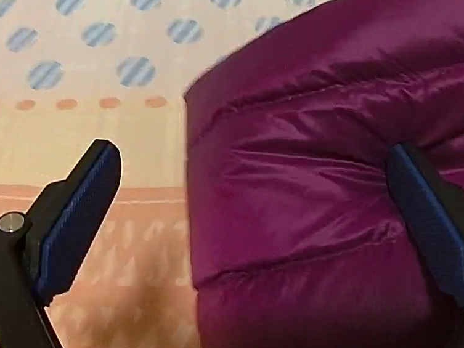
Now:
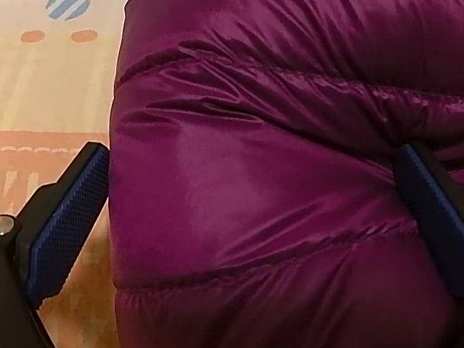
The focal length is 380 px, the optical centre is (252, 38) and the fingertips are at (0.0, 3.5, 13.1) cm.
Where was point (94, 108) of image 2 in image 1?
[172, 164]
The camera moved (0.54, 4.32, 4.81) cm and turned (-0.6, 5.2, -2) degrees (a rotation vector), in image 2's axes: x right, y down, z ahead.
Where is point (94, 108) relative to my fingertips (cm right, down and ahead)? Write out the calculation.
In image 1: (172, 164)
Lens distortion: too large to triangulate
Depth ≈ 18.1 cm
Right of the camera ≈ -8.1 cm
Down from the camera ≈ 3.6 cm
From the fingertips = (right, down, depth) - fingertips = (-8.1, 3.6, 18.1) - (0.0, 3.5, 13.1) = (-8.1, 0.1, 5.0) cm
Between the fingers? no
